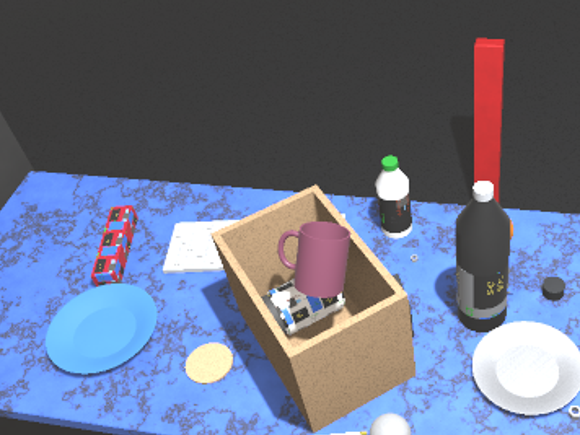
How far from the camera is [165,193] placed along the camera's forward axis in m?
1.723

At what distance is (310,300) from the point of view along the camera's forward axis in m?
1.332

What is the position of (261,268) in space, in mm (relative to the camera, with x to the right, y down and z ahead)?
(-50, 91, 1372)

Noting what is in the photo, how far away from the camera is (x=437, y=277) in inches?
55.63

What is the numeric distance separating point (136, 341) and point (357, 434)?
0.463 metres

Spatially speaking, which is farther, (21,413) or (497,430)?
(21,413)

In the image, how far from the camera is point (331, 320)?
1.385m

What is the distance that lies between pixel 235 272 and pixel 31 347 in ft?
1.634

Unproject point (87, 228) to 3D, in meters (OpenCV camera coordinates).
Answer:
(-0.429, 0.026, 1.684)

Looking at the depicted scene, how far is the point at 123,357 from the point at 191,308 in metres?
0.155

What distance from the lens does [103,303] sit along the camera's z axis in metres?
1.511

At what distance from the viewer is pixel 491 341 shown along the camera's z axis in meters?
1.274

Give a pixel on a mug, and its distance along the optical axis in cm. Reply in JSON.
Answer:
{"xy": [318, 258], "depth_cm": 119.1}

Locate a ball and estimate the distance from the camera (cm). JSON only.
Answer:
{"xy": [390, 434], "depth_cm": 113.4}

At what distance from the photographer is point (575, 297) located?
4.336 ft

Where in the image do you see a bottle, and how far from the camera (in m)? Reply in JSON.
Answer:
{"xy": [483, 261], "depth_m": 1.174}

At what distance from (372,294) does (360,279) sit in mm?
38

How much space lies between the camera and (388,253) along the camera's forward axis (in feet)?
4.853

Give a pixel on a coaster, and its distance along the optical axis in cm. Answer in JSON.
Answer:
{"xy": [209, 364], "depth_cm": 136.6}
